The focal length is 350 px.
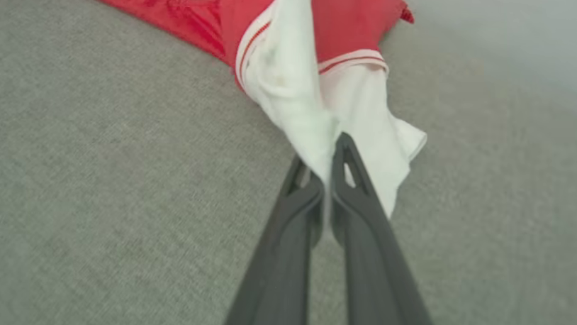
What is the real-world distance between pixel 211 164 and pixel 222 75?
65 millimetres

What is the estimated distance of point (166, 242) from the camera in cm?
18.0

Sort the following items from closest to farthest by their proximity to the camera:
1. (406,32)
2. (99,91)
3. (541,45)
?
(99,91) → (406,32) → (541,45)

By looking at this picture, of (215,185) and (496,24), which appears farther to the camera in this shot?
(496,24)

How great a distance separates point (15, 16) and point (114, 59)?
0.08 m

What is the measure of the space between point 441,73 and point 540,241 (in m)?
0.14

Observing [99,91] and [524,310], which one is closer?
[524,310]

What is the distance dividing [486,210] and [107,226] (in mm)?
209

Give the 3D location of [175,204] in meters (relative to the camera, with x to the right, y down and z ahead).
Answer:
(-0.058, 0.021, 0.188)

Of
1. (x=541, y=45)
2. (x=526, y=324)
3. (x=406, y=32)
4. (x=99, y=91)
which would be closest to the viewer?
(x=526, y=324)

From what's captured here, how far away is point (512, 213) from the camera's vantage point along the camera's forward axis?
7.99 inches

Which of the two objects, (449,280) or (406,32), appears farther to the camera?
(406,32)

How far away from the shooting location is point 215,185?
19.4cm

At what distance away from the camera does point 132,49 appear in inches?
9.13

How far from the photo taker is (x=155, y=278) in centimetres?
17.3

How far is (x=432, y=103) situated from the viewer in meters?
0.24

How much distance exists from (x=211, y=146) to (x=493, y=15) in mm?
389

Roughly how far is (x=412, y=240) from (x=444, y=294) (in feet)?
0.10

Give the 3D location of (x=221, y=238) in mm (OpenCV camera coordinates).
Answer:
(-33, 38, 182)

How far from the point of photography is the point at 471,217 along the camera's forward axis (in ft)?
0.65

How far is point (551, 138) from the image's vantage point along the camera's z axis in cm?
23.9

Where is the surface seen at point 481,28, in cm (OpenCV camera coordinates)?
(24.9, -17.3, 40.7)

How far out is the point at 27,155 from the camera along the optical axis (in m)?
0.19
